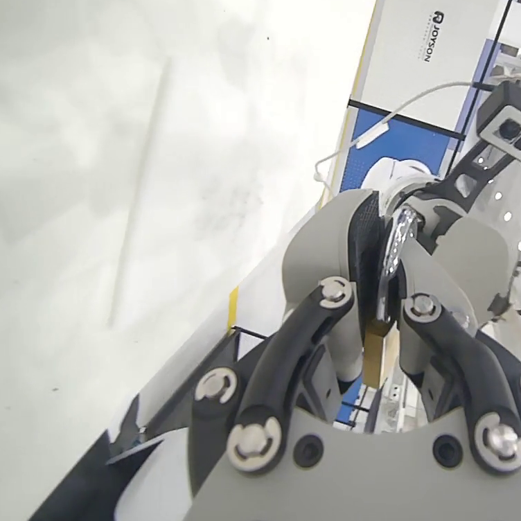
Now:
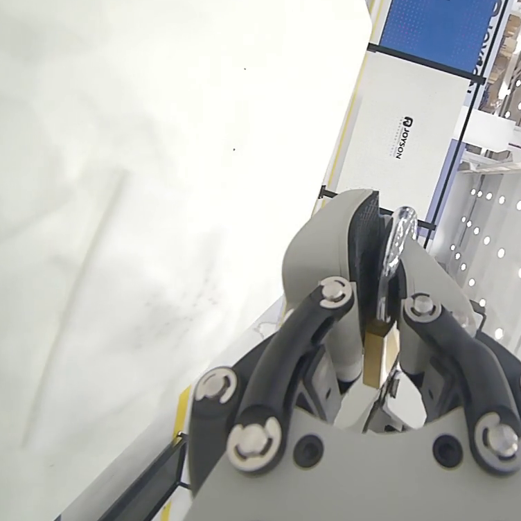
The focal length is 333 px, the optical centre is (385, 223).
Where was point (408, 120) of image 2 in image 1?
[438, 15]
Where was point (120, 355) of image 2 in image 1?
[185, 244]
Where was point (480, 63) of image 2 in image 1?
out of view
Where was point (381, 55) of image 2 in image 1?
out of view
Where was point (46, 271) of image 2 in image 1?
[110, 157]
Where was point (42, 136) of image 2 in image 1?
[88, 7]
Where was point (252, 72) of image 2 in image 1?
out of view
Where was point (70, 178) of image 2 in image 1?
[119, 57]
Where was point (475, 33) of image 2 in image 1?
out of view
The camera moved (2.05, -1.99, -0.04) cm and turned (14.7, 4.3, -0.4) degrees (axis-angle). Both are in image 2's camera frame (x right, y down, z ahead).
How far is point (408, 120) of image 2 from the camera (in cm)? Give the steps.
In image 1: (438, 15)
Lens distortion: small
Without the rotation = (438, 15) rotated by (-14.7, -4.3, 0.4) degrees = (409, 121)
Parallax in x = 409 - 408 = 1 px, too small to triangulate
Estimated depth ~ 312.3 cm
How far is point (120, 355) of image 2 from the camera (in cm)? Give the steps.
In image 1: (185, 244)
Lens distortion: too large to triangulate
Estimated depth ~ 26.1 cm
